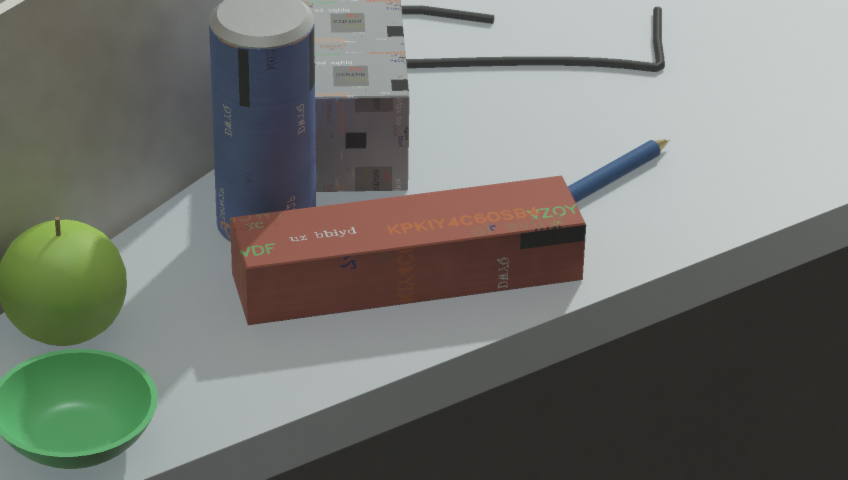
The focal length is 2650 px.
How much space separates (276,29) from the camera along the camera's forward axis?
1.321 meters

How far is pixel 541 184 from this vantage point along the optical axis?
1.384 metres

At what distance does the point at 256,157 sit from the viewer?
4.441 feet

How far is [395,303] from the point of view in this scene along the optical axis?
53.47 inches

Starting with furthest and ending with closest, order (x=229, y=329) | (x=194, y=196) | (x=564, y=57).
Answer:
(x=564, y=57), (x=194, y=196), (x=229, y=329)

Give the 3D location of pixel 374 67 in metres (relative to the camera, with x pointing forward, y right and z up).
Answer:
(1.427, -0.027, 0.093)

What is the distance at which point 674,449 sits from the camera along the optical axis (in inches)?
37.62

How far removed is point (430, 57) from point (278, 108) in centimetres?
23.1

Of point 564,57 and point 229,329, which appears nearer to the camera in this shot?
point 229,329

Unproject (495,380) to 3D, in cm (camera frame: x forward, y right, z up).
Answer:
(88.5, 2.4, -4.7)

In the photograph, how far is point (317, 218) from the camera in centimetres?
135.7

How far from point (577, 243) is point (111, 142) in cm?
24.6

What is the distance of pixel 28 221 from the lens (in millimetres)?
1338

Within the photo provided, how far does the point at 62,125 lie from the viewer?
4.367 feet

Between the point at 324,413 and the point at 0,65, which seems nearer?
the point at 324,413

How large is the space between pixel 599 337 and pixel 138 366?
424mm
